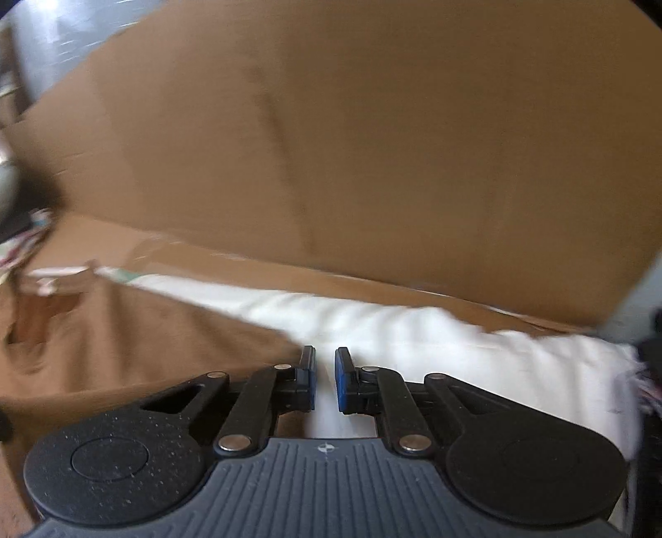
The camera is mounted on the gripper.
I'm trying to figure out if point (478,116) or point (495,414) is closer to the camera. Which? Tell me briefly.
Between point (478,116) and point (495,414), the one more in the foreground is point (495,414).
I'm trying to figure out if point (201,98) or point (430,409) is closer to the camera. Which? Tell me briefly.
Between point (201,98) and point (430,409), the one more in the foreground is point (430,409).
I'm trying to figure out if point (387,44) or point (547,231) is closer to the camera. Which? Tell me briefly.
Between point (387,44) and point (547,231), the one more in the foreground is point (387,44).
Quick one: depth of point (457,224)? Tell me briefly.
The distance between the lens and point (457,224) is 0.168 meters.
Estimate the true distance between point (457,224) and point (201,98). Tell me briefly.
A straight line from point (457,224) to point (201,98) would be 0.187 meters long.
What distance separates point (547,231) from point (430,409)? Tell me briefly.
The 3D distance between point (547,231) and point (430,409) comes to 0.127 meters.
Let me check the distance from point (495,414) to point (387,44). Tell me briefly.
From point (495,414) to point (387,44) it is 0.142 meters.
